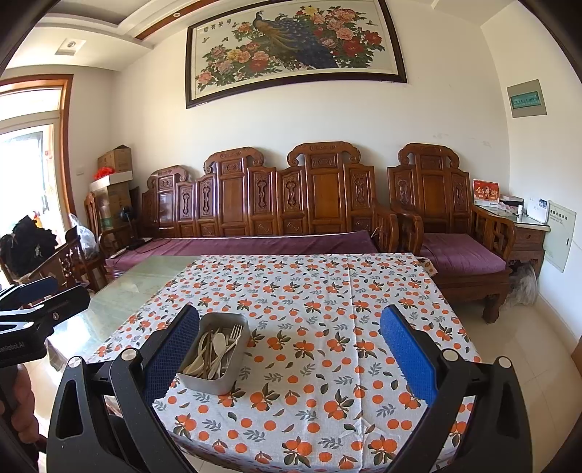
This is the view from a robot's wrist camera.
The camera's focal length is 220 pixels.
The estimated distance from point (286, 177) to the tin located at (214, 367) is 1.39m.
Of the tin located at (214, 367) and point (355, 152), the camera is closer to the tin located at (214, 367).
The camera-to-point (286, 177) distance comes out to 1.57m.
